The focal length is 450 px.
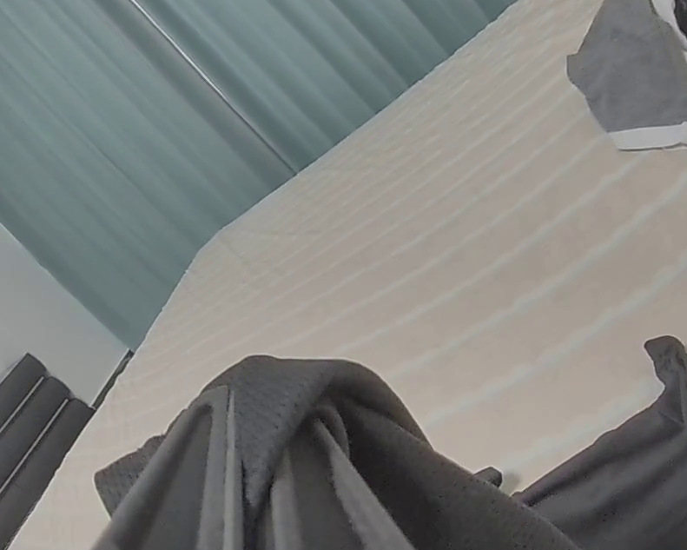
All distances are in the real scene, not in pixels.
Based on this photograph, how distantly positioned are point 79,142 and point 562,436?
2.211 metres

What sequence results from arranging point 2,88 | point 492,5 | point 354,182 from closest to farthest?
point 354,182 → point 492,5 → point 2,88

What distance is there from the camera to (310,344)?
67.7 cm

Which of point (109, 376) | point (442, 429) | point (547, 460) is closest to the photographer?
point (547, 460)

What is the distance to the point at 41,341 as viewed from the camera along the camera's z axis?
219.8 centimetres

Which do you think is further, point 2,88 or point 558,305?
point 2,88

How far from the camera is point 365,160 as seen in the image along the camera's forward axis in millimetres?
1129

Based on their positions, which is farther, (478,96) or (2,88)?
(2,88)

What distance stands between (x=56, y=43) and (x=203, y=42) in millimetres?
745

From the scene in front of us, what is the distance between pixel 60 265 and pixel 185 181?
43.30 inches

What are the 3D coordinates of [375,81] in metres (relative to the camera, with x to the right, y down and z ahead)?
(0.145, -0.728, 1.642)

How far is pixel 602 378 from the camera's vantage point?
0.347 meters

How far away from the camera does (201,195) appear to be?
1.989m

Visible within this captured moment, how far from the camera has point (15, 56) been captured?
5.224 ft

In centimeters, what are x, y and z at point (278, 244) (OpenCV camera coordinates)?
(-15.8, -7.2, 110.7)

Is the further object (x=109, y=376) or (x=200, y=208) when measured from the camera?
(x=109, y=376)

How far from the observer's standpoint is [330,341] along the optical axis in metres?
0.648

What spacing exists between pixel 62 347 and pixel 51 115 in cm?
134.0

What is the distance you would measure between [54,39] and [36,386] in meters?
1.824

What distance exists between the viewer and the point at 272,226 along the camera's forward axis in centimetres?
127.7

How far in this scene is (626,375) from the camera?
0.334 meters

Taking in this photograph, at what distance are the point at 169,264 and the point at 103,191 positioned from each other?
0.517 meters

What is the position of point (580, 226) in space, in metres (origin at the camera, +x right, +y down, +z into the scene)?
(0.254, -0.041, 0.470)
